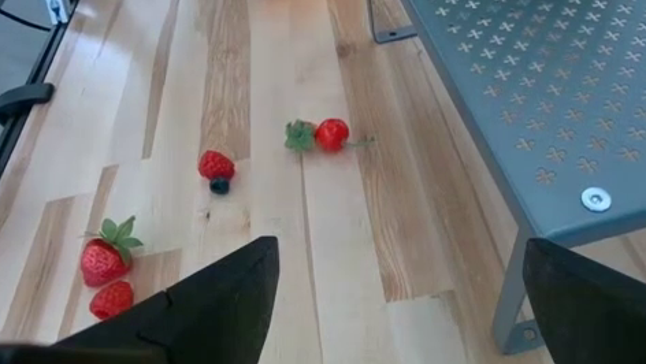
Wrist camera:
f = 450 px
Operator: What's the depth to the table located at 393,329?
Robot: about 261 millimeters
Operator: Please tell me the depth of pixel 624,96 as seen from the camera.
Robot: about 162 millimeters
Operator: What's the spatial distance between pixel 579,233 and the table located at 393,329?
Robot: about 148 millimeters
Operator: Check which of pixel 579,233 and pixel 572,349 is farther from the camera.
Robot: pixel 579,233
